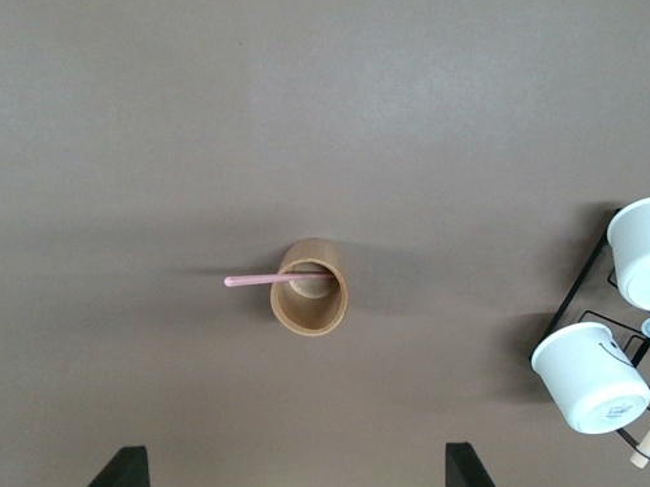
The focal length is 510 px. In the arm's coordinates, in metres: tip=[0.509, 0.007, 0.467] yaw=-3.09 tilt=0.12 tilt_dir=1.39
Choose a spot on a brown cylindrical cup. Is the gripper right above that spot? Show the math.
Brown cylindrical cup: at (308, 305)
Spot straight below the gripper: (330, 230)
Error right in the picture ~ -0.025 m
Error up in the picture ~ -0.077 m
Picture right, in the arm's axes = (cos(yaw), sin(yaw)) = (cos(-3.09), sin(-3.09)) = (-0.999, -0.052)
Picture up, in the arm's axes = (-sin(yaw), cos(yaw)) = (0.052, -0.999)
Move = error right * picture right + error up * picture up = -0.025 * (-0.999, -0.052) + (-0.077) * (0.052, -0.999) = (0.021, 0.078) m
Goal = tip + move = (0.509, 0.007) + (0.021, 0.078) = (0.530, 0.085) m
Distance to move = sqrt(0.021**2 + 0.078**2) = 0.081 m
Lined up (within 0.02 m)? 0.081 >= 0.02, so no
